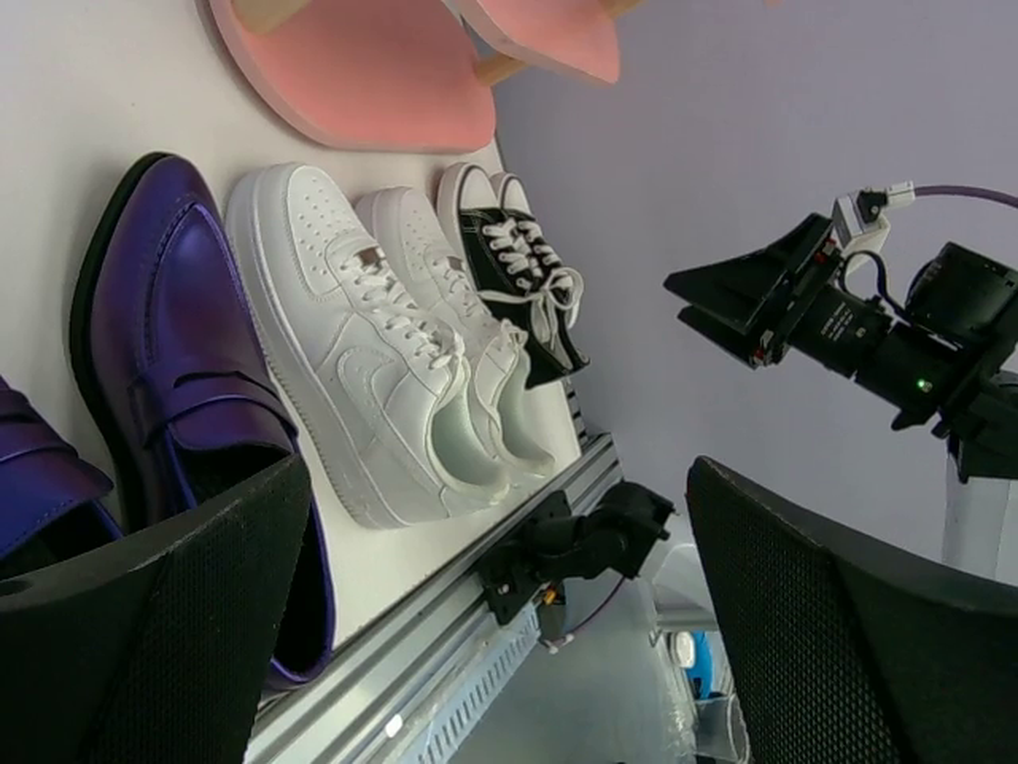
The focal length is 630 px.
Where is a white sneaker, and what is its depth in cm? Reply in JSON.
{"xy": [376, 382], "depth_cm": 41.8}
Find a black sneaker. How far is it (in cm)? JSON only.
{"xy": [511, 279], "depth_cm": 66.6}
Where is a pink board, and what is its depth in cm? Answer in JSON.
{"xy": [376, 75], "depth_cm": 56.7}
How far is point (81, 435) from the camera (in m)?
0.319
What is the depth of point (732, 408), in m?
0.875
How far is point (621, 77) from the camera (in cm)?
82.9
